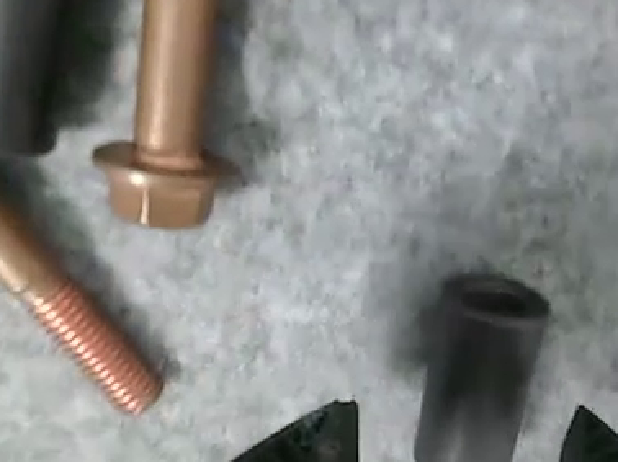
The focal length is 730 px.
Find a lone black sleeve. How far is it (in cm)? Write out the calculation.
Position in the image: (481, 379)
Edge pixels: (426, 369), (526, 395)
Apparent size = √((526 - 426)² + (395 - 369)²) = 103 px
True size ≈ 1.7 cm
Depth = focal length · true size / apparent size = 730 · 1.7 / 103 = 12.0 cm
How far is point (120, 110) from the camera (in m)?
0.118
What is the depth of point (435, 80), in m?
0.115
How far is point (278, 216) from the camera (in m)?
0.125
